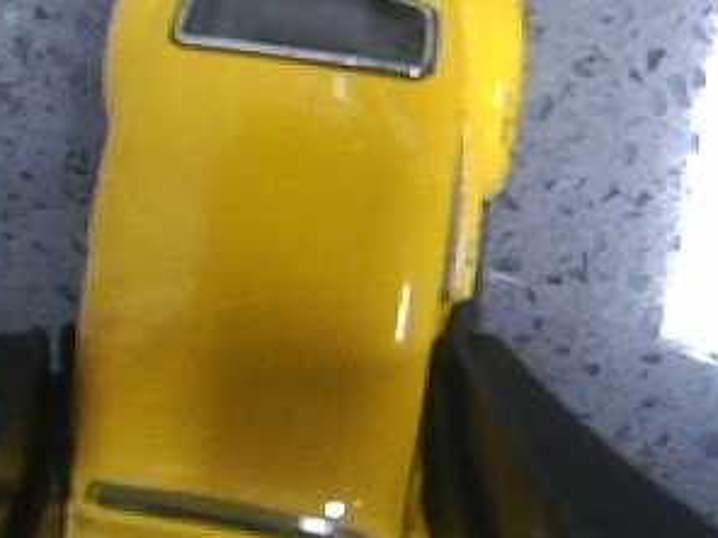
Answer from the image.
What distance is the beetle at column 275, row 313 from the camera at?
0.114 m

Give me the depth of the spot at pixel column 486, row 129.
0.123 m

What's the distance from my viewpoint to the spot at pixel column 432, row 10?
0.117 m

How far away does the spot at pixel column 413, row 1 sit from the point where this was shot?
0.116 m

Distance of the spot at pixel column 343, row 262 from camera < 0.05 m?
Nope

